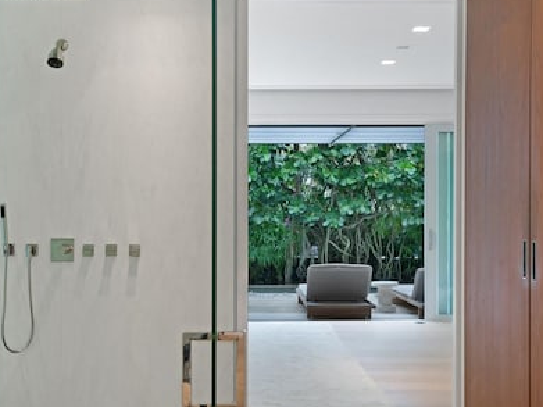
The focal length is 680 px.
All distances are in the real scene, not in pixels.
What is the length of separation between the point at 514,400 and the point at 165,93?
200 cm

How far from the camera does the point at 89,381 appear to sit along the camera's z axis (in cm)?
165

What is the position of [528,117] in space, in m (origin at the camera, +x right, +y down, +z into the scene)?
(0.98, -0.33, 2.66)

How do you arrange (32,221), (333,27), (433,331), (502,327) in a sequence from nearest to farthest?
1. (32,221)
2. (502,327)
3. (333,27)
4. (433,331)

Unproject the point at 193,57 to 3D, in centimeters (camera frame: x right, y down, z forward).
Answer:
(-19, -35, 161)

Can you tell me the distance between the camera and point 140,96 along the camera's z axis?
5.36 ft

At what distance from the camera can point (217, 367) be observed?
113 cm

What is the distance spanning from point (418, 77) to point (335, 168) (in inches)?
201

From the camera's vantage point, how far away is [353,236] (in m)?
11.8

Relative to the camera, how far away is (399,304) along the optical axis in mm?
9410

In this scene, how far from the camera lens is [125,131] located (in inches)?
64.5

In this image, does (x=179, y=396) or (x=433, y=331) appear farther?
(x=433, y=331)

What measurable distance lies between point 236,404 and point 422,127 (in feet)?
24.7

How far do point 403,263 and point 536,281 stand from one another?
9330mm

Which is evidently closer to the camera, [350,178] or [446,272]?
[446,272]

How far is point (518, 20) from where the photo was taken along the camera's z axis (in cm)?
277

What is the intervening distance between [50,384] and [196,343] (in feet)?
1.85

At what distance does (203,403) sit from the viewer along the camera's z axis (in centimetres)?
117

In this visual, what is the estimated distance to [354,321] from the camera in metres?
7.68

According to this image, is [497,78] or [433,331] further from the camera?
[433,331]

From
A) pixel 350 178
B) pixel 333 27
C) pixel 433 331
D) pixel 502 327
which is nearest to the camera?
pixel 502 327

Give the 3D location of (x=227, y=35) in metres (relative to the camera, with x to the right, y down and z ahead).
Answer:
(-0.09, -0.36, 1.44)

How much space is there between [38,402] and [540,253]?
1832mm
